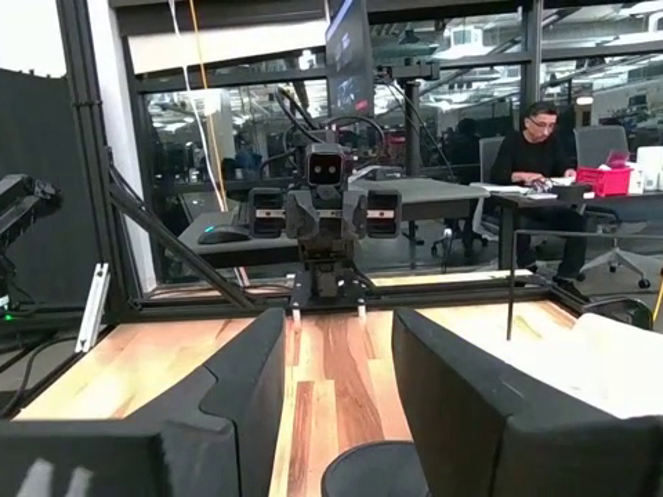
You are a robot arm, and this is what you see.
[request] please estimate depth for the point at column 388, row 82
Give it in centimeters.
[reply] approximately 136.9 centimeters
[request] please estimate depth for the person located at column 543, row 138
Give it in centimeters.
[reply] approximately 309.1 centimeters
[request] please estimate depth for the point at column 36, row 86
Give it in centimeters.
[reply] approximately 302.2 centimeters
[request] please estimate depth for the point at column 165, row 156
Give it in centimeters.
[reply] approximately 381.5 centimeters
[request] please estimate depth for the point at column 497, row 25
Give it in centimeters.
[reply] approximately 381.5 centimeters
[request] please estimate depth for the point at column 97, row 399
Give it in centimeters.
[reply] approximately 50.6 centimeters
